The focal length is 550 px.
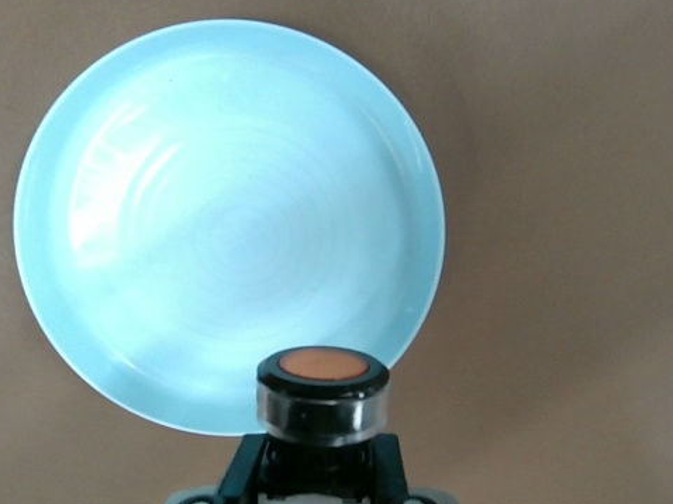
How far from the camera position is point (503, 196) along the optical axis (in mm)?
276

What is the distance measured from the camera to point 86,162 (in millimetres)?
233

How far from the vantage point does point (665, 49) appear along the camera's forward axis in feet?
0.90

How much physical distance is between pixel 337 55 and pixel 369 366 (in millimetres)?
145

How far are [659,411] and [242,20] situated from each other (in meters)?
0.32

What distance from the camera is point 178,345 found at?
25.8cm

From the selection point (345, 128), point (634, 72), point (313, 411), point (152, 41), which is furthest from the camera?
point (634, 72)

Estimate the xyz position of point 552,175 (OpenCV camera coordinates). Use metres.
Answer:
(0.111, -0.039, 0.278)

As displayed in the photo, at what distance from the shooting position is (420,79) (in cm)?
25.7

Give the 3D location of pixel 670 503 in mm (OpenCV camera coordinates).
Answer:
(220, 165, 341)

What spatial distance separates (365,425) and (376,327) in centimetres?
14.1

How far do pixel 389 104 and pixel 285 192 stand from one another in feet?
0.20

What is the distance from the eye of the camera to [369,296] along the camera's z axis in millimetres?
269

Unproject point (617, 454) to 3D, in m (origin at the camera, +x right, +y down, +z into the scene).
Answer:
(0.174, 0.125, 0.325)

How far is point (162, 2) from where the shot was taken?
23.3 centimetres

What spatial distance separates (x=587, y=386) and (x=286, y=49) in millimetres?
246

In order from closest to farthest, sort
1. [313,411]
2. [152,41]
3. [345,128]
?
[313,411], [152,41], [345,128]

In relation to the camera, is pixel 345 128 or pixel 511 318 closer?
pixel 345 128

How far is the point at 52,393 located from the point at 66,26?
164 mm

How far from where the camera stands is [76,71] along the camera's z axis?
233mm

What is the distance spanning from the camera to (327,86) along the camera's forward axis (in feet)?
0.79

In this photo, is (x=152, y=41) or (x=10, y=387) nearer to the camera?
(x=152, y=41)
